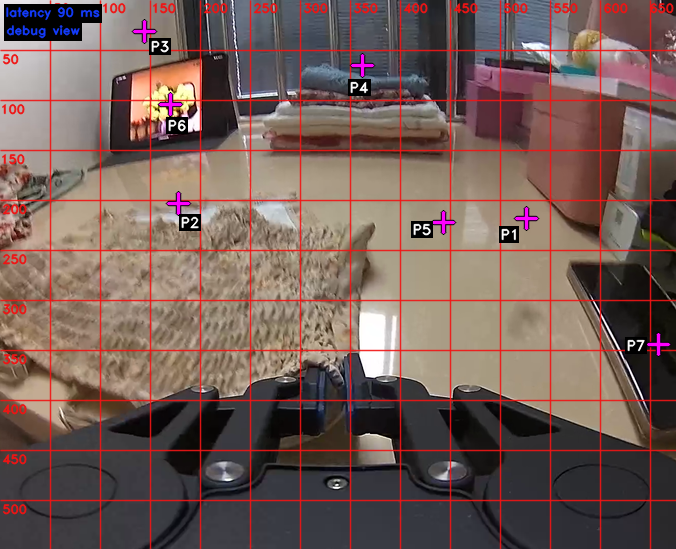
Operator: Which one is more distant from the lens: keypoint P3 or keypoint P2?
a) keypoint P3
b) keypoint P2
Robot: a)
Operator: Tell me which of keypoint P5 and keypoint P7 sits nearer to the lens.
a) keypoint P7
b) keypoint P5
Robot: a)
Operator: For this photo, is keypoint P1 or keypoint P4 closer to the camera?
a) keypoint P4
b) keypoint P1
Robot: b)
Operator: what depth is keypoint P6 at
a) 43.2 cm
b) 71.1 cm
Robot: b)
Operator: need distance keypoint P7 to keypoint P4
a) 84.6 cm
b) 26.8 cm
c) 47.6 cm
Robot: a)
